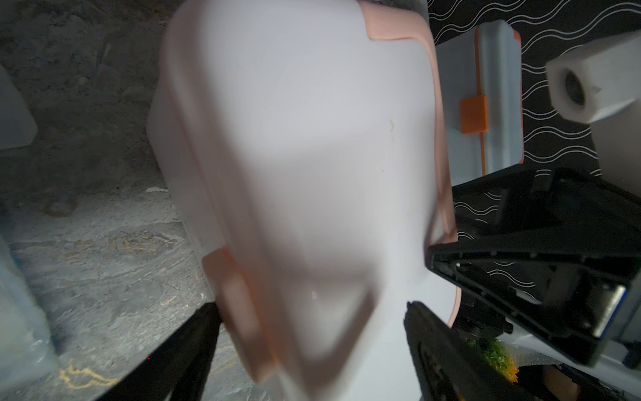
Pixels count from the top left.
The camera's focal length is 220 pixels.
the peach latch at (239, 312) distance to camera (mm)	87
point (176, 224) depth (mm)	182
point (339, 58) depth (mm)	83
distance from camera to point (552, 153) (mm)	450
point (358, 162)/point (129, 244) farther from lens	point (129, 244)
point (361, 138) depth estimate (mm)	92
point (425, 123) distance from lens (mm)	128
